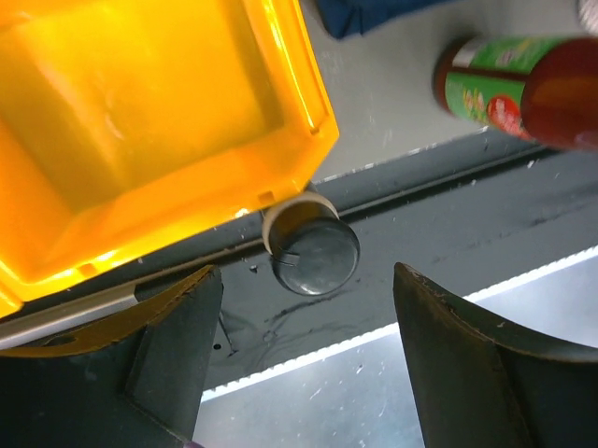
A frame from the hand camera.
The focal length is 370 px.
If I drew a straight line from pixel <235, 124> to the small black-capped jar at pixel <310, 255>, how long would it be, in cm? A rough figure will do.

11 cm

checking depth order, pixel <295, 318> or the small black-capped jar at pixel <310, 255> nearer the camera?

the small black-capped jar at pixel <310, 255>

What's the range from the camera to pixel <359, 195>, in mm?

295 mm

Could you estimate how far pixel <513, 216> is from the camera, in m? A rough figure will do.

0.32 m

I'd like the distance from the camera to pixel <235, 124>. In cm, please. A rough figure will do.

23 cm

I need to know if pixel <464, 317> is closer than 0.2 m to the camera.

yes

